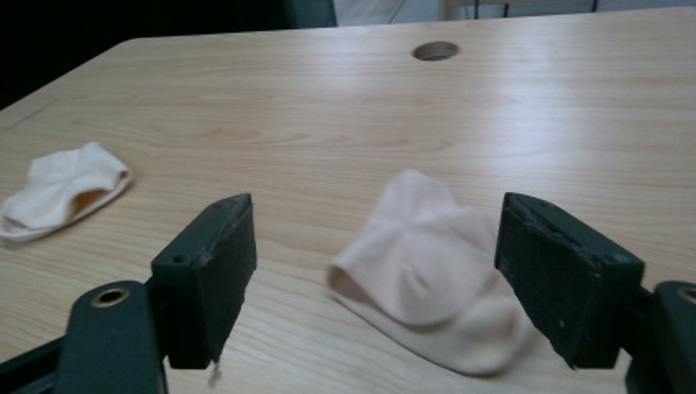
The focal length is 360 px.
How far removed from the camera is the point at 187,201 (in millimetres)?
270

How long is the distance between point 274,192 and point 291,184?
13mm

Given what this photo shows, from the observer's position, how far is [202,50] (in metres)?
0.513

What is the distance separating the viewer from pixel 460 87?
320mm

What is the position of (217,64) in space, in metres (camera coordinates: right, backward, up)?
(-0.168, -0.461, 0.171)

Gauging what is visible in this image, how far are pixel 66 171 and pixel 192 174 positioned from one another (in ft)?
0.419

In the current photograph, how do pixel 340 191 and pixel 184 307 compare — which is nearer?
pixel 184 307

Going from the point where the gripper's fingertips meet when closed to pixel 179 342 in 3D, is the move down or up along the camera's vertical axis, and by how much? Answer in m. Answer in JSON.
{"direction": "down", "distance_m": 0.022}

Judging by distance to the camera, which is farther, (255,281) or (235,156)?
(235,156)

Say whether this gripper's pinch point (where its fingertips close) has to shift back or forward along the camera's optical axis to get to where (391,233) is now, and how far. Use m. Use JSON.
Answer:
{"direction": "forward", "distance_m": 0.084}

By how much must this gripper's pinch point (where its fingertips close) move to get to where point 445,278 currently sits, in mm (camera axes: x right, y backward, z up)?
(38, -58, -32)

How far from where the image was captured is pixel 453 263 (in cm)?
17.6

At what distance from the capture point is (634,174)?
21.5 centimetres

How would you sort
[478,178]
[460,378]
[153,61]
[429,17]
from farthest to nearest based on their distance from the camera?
[429,17] → [153,61] → [478,178] → [460,378]

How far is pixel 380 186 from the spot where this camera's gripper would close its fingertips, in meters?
0.135

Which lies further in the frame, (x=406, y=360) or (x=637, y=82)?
(x=637, y=82)

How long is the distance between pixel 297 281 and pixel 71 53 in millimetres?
941

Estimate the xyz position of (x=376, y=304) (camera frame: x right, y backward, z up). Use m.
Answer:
(0.015, -0.180, -0.055)

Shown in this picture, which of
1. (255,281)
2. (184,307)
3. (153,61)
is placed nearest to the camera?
(184,307)

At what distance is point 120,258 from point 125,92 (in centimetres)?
30.1

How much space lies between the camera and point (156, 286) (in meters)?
0.067

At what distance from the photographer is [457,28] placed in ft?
1.366

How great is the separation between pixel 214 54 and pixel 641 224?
500 mm

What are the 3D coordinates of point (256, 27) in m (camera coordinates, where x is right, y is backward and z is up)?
(-0.349, -1.373, 0.655)

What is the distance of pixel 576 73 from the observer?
30.5cm

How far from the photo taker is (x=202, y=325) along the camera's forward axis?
68 mm

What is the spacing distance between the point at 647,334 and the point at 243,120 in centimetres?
33.4
